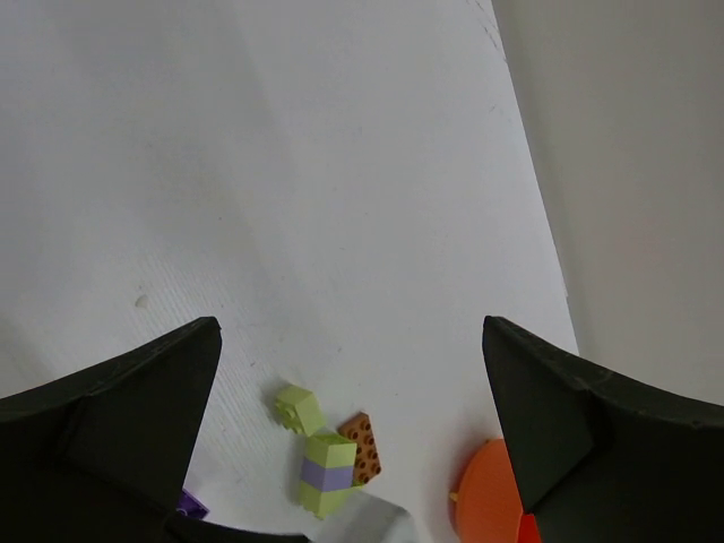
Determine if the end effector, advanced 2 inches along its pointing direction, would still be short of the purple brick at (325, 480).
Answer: No.
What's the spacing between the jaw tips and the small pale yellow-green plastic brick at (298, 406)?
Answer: About 8.6 inches.
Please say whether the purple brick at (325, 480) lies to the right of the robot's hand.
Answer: No.
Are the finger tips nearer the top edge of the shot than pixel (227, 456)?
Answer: Yes.
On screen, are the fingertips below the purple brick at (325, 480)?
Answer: No.
